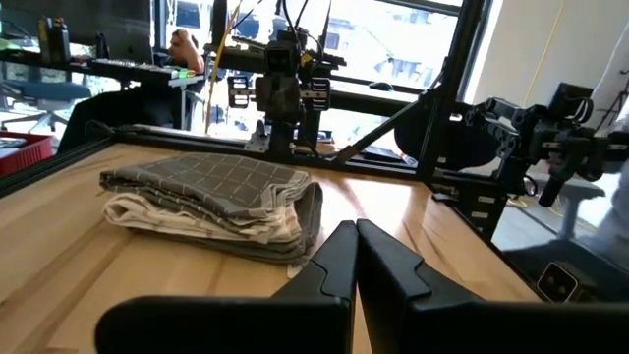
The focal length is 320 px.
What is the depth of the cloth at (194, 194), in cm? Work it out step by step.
Real size: about 29.5 cm
Opposite edges: (103, 172), (319, 225)
Apparent size = sqrt((319 - 103)^2 + (225 - 172)^2) = 222 px
Depth = focal length * real size / apparent size = 320 * 29.5 / 222 = 42.5 cm
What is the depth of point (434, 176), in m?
0.814
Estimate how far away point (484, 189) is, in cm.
83.5
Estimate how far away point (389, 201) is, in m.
0.640
